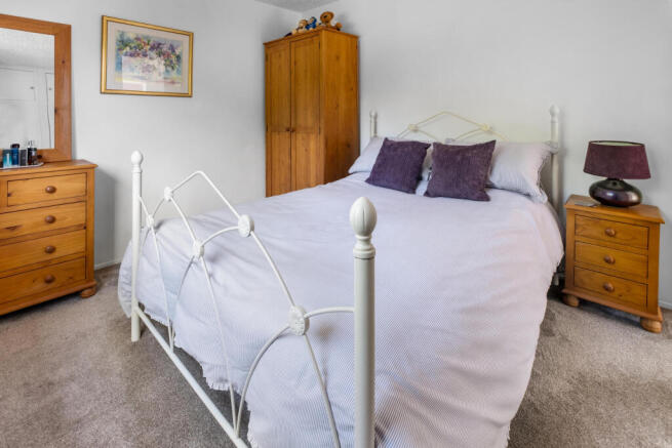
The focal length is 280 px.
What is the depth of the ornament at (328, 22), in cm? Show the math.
Endpoints: (319, 25), (342, 25)
Real span ≈ 22.3 cm
Span in pixels = 342 − 319 = 23 px
Depth = focal length × real span ÷ span in pixels = 280 × 22.3 ÷ 23 = 271.5 cm
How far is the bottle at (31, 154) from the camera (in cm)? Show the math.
Endpoints: (31, 140), (32, 165)
Real span ≈ 17.1 cm
Span in pixels = √((32 − 31)² + (165 − 140)²) = 25 px
Depth = focal length × real span ÷ span in pixels = 280 × 17.1 ÷ 25 = 191.5 cm
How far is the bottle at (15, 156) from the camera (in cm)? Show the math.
Endpoints: (15, 143), (15, 166)
Real span ≈ 15.6 cm
Span in pixels = 166 − 143 = 23 px
Depth = focal length × real span ÷ span in pixels = 280 × 15.6 ÷ 23 = 189.9 cm
